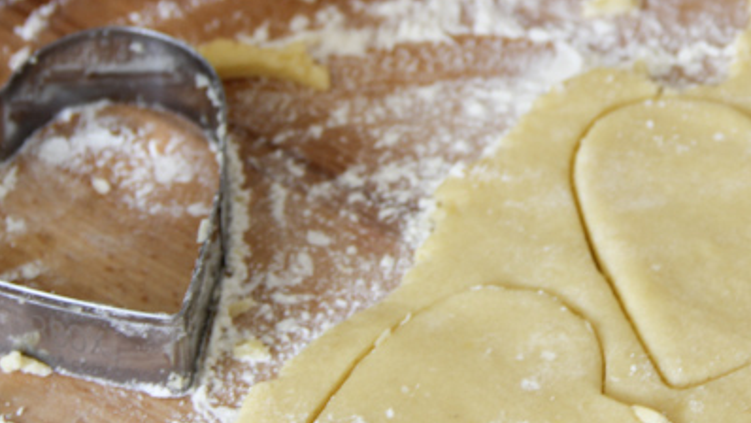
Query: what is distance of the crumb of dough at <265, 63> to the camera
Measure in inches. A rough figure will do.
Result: 14 inches
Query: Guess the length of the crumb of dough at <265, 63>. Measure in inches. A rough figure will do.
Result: 1 inch
